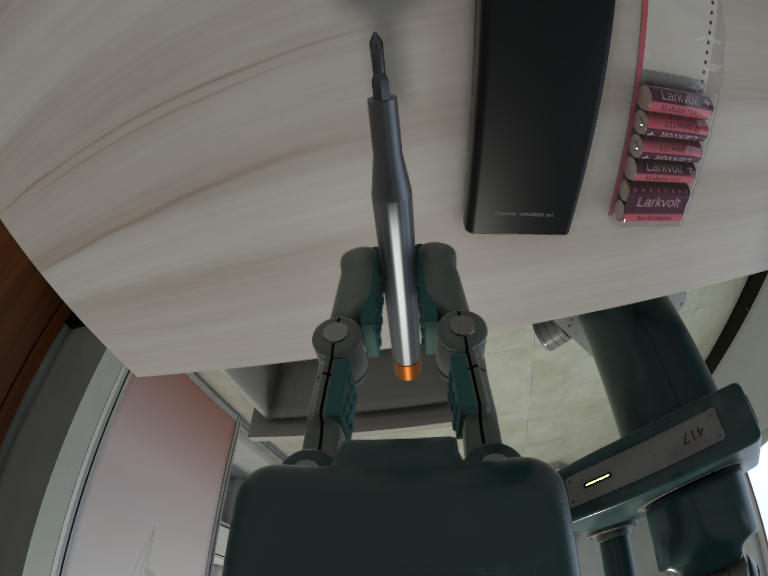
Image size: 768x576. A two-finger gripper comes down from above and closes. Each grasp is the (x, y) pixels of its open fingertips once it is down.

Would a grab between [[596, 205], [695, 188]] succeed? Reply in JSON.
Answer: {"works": true}

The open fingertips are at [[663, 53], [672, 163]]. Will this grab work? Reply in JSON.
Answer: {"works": false, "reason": "finger_hits_object"}

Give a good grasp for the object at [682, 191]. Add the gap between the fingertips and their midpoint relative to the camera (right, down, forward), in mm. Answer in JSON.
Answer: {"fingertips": [[604, 155], [705, 159]], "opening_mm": 82, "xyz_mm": [166, -79, 182]}

